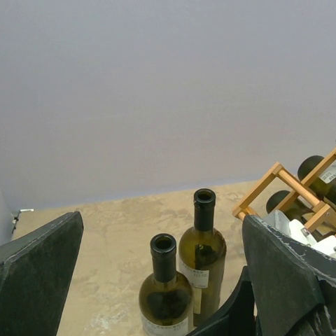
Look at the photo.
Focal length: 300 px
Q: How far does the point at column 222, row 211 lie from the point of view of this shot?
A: 78.9 cm
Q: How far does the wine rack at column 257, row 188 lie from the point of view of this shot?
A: 54.8 cm
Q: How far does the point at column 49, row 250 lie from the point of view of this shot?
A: 10.9 cm
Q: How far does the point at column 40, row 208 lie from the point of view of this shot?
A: 83.0 cm
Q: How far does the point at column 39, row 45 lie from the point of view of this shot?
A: 61.1 cm
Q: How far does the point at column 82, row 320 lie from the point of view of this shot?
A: 56.8 cm
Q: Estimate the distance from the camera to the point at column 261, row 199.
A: 81.7 cm
